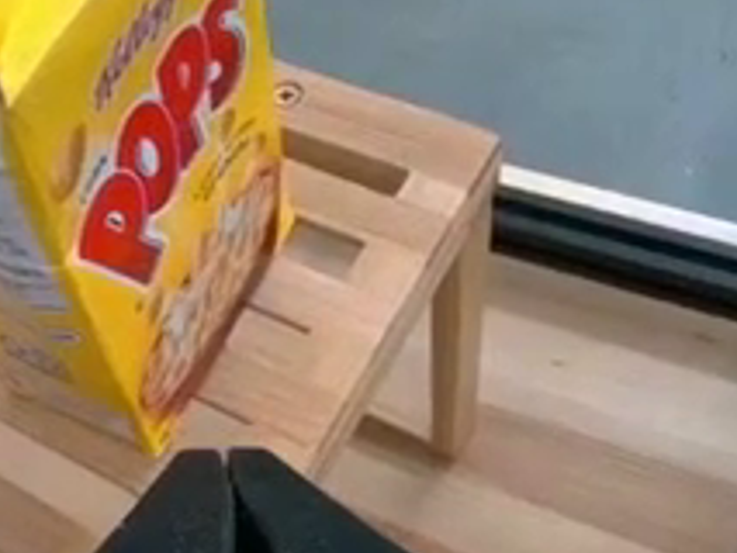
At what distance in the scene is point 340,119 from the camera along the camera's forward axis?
0.985 feet

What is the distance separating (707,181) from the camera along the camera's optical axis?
1527 millimetres

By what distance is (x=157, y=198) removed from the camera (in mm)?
206

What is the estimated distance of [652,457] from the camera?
0.426 meters

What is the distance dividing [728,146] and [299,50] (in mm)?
594

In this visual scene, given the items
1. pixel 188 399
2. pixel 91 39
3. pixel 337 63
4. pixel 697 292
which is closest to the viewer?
pixel 91 39

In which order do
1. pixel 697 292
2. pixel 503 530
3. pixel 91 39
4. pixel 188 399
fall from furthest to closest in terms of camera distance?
pixel 697 292
pixel 503 530
pixel 188 399
pixel 91 39

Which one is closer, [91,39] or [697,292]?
[91,39]

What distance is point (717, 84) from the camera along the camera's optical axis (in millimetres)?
1612

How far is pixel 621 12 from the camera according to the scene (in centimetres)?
169.6

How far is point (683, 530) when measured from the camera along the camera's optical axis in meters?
0.411

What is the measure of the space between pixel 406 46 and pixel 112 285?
152.3 cm

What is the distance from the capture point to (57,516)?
0.242 m

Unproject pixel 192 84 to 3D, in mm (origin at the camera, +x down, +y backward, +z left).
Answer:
(-36, -206, 33)

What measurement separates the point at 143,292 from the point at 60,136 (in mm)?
51

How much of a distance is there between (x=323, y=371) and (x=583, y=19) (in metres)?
1.517

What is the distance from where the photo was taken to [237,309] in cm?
26.6

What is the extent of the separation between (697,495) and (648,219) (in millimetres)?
109

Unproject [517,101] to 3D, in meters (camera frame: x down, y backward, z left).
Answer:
(-0.239, -1.614, -0.192)

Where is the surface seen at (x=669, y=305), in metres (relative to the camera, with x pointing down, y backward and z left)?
(0.012, -0.459, -0.110)

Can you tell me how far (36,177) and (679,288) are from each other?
0.338 m

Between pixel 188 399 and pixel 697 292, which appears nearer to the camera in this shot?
pixel 188 399
